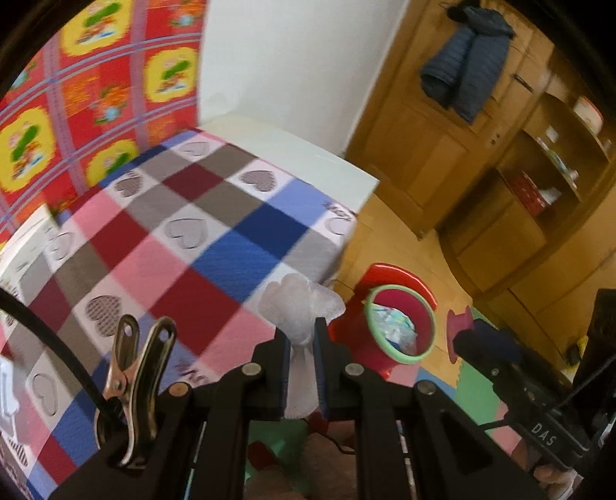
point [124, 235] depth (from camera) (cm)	25
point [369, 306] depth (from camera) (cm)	59
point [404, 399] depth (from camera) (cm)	7
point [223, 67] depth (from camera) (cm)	36
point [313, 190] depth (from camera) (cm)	37
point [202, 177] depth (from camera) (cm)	34
